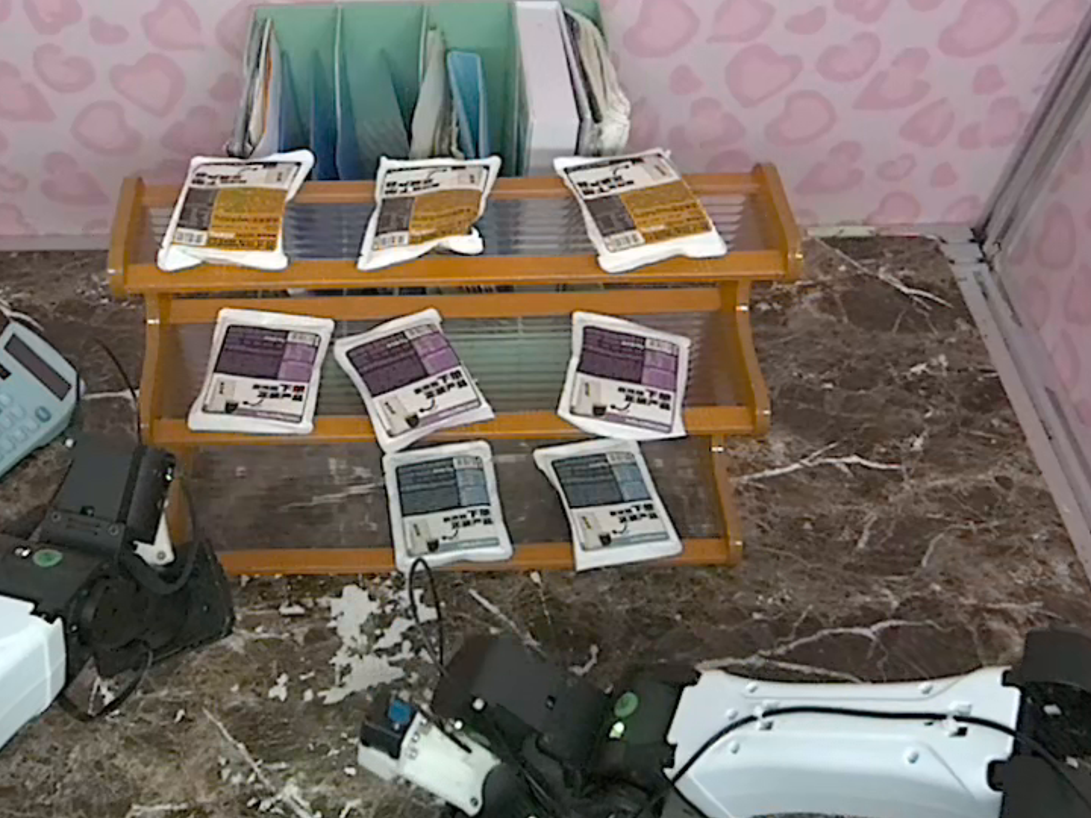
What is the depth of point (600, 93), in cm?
98.0
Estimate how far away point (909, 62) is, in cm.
111.8
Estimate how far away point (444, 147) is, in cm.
98.1
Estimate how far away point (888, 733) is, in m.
0.51
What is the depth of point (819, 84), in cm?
113.3
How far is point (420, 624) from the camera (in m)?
0.95
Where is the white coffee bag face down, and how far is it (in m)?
(235, 209), 0.819 m
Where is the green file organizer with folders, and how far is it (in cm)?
(531, 87), 98.0 cm
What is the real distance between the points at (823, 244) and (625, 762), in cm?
79.0
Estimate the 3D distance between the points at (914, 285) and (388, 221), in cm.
67.3
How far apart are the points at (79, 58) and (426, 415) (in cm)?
52.1
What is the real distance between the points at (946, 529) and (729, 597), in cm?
21.5
